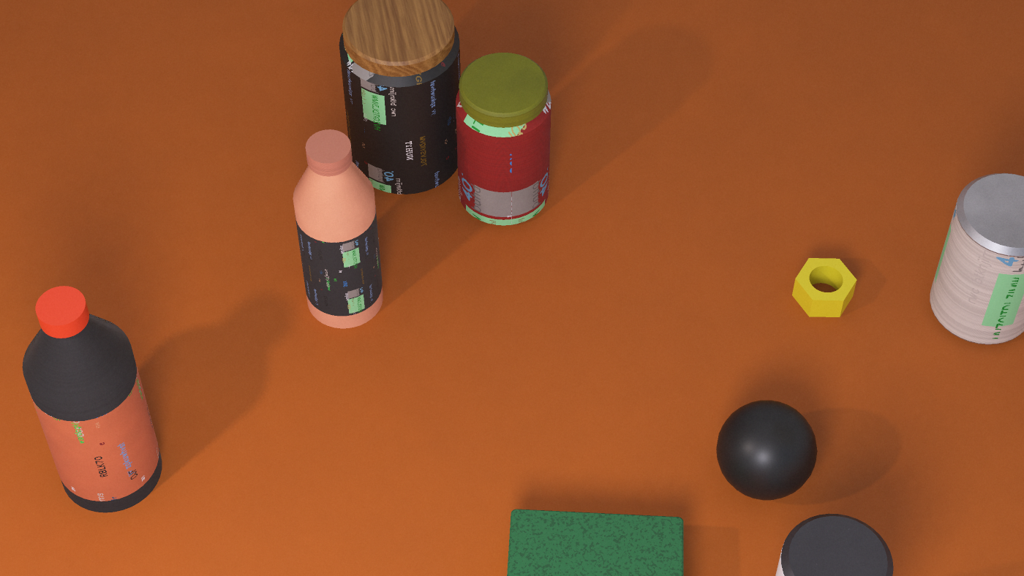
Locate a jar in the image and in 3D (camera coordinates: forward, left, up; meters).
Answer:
(503,138), at (1.334, 0.006, 0.106)

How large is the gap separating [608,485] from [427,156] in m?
0.292

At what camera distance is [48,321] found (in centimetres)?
113.1

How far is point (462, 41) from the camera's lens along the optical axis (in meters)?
1.536

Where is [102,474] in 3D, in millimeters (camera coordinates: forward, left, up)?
(1229, 267, -122)

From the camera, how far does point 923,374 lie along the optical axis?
133.7 centimetres

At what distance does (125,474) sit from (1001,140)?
28.30 inches

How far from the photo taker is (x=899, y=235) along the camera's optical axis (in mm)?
1414

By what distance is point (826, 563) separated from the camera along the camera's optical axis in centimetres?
110.6

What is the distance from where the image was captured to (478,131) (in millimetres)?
1335

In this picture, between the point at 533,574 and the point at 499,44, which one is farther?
the point at 499,44

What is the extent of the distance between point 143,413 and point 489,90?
33.3 centimetres

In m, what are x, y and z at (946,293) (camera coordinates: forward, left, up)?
(1.335, -0.308, -0.004)

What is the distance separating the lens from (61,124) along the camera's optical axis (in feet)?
4.854

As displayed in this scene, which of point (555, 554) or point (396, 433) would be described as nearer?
point (555, 554)

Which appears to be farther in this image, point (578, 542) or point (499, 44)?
point (499, 44)

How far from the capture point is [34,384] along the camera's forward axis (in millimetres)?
1167

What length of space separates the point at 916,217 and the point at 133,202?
59.4 cm
